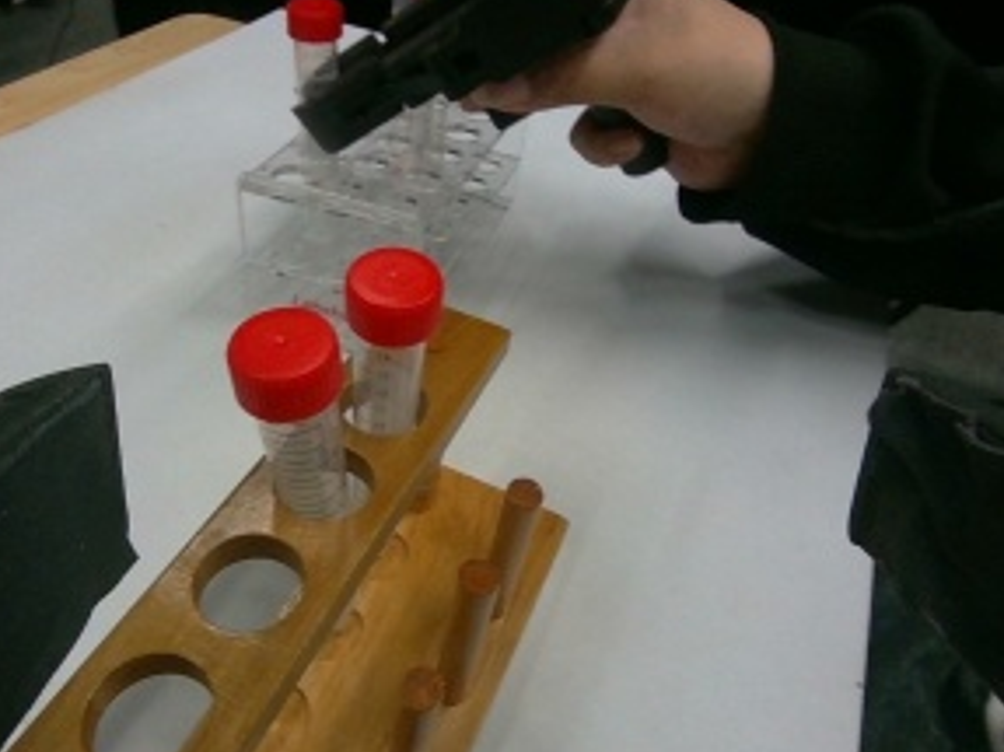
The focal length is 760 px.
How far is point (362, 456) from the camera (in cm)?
18.2
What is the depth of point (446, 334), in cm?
21.8
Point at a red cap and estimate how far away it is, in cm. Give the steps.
Position in the image: (285, 362)
Edges: (229, 365), (341, 365)
Size in pixels = 341 − 229 = 112 px
Real size ≈ 2.0 cm
Distance from the camera = focal length × real size ÷ size in pixels = 760 × 2.0 ÷ 112 = 13.6 cm
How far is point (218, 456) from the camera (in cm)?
28.9
